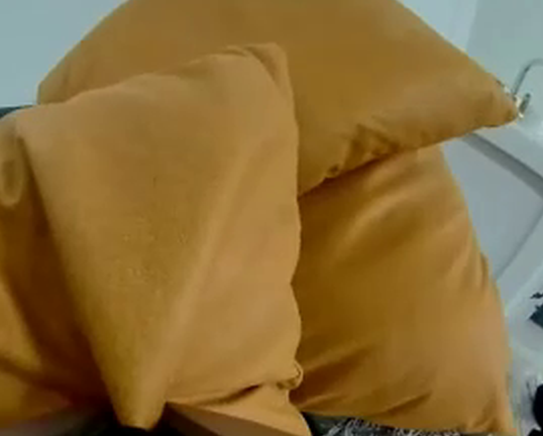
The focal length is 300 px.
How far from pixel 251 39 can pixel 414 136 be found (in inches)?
6.57

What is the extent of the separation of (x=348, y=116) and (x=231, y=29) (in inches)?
5.34

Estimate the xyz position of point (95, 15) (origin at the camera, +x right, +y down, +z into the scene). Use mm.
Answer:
(-243, -335, 389)

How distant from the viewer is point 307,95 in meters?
0.260

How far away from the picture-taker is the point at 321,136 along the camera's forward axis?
259 mm

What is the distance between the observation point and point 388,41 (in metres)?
0.301

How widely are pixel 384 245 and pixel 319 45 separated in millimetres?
183

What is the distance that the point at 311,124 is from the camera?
0.257m

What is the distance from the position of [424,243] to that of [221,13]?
0.940 ft

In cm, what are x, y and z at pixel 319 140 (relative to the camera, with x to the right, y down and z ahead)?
(4.0, -6.2, 25.9)

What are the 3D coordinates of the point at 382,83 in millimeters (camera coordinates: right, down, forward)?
(102, -116, 278)

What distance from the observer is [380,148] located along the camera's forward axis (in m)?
0.277

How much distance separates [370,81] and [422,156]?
8.5 centimetres

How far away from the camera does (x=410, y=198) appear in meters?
0.290

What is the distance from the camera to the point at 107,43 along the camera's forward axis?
0.294 meters

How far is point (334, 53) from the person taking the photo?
0.918 feet

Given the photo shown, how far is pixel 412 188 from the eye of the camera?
11.57 inches
